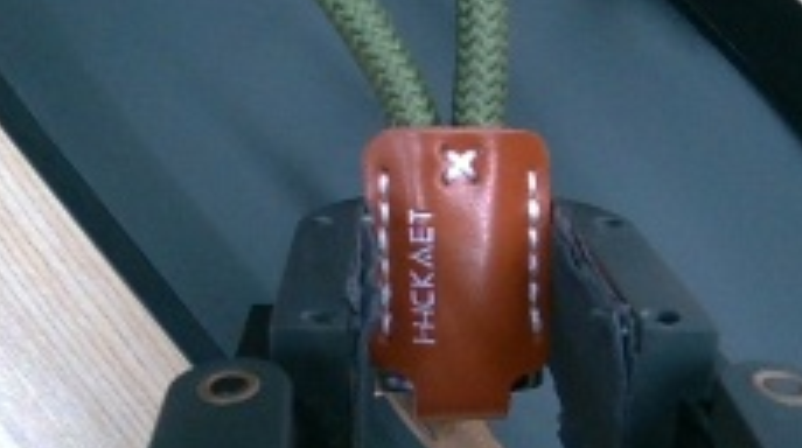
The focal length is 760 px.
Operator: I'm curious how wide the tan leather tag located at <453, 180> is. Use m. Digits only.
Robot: 0.020
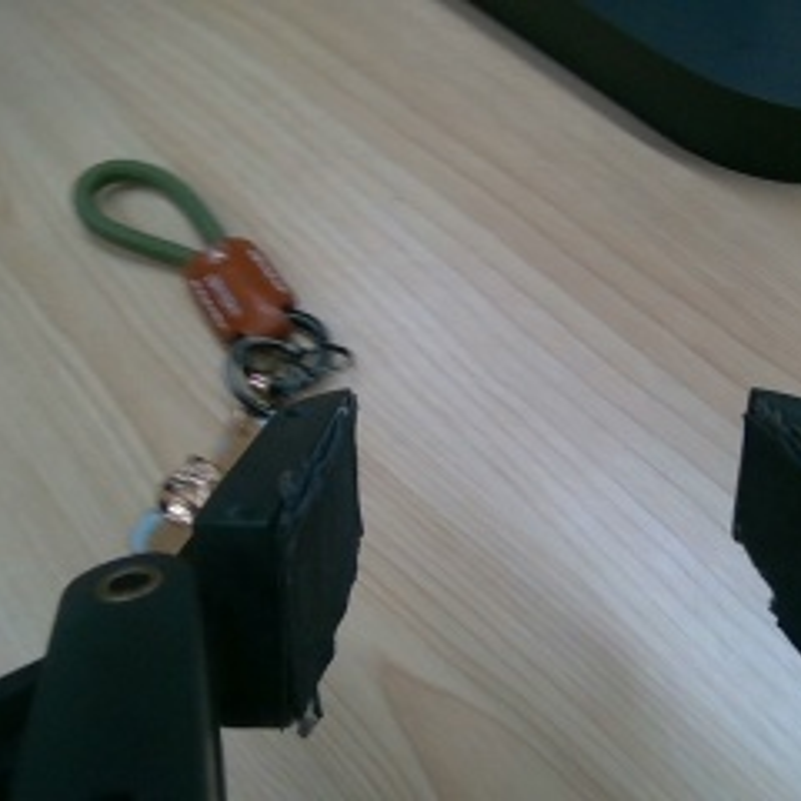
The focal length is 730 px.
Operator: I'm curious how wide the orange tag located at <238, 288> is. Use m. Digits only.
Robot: 0.025
